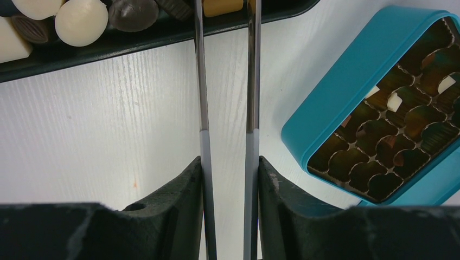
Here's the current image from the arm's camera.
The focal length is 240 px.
1. Suppose you stand behind the camera facing the same way. Which shoulder, right or left, is the black tray at [58, 56] closer to?
left
2. Sliding the white block at [14, 47] toward the chocolate at [133, 13]? Push it left or right, as the camera sees it?
right
3. Which way would you flick the chocolate at [133, 13], right or left from the camera's view, to shrink its gap to the white block at [14, 47]?
left
